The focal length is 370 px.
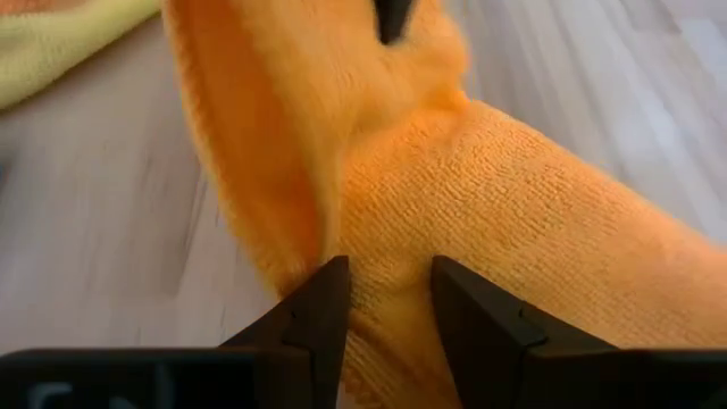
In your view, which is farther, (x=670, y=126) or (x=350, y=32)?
(x=670, y=126)

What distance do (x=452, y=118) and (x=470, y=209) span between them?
3.7 centimetres

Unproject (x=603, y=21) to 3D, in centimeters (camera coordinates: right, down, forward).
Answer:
(12.7, -9.8, 19.3)

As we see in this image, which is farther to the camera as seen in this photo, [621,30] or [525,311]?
[621,30]

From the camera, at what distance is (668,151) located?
0.15 meters

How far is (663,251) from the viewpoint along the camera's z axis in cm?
11.3

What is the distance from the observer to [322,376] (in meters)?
0.07

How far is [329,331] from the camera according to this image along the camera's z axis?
7.1 centimetres

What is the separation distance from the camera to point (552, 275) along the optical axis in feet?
0.36

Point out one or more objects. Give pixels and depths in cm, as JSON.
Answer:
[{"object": "orange towel", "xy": [489, 194], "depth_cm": 12.0}]

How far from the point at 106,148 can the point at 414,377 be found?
0.13 meters

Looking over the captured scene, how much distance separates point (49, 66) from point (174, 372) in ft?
0.51

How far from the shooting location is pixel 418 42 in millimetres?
126

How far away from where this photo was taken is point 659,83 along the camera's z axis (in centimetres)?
17.3

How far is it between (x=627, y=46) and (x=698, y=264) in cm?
12.7

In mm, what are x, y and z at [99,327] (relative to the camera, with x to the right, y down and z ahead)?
(-76, 35, 105)

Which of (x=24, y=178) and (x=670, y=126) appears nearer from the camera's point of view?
(x=24, y=178)

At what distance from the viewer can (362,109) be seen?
113mm
